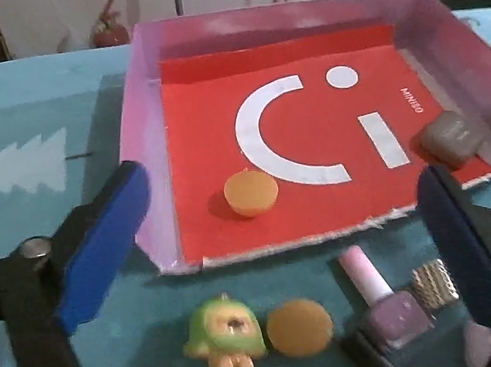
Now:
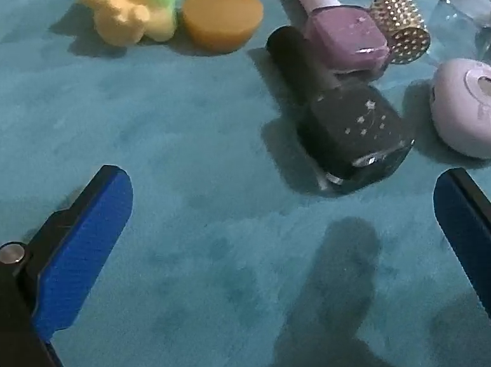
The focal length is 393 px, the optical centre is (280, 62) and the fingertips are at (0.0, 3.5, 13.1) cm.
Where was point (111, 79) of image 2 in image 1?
out of view
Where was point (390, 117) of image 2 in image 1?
out of view
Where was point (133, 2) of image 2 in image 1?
[235, 358]
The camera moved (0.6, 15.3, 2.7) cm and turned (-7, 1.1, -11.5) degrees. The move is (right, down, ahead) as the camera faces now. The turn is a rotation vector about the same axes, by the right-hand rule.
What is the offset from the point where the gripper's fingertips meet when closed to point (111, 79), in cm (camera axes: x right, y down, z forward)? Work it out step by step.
In image 1: out of view, so can't triangulate
Estimated depth ≈ 15.4 cm
Right of the camera ≈ -7.1 cm
Down from the camera ≈ 0.7 cm
Offset = (right, down, depth) - fingertips = (-7.1, 0.7, 15.4) - (0.0, 3.5, 13.1) = (-7.1, -2.8, 2.3) cm
Between the fingers? no
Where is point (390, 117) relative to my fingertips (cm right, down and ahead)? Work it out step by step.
In image 1: out of view, so can't triangulate
Estimated depth ≈ 14.0 cm
Right of the camera ≈ 4.1 cm
Down from the camera ≈ 2.0 cm
Offset = (right, down, depth) - fingertips = (4.1, 2.0, 14.0) - (0.0, 3.5, 13.1) = (4.1, -1.5, 0.9) cm
Between the fingers? maybe
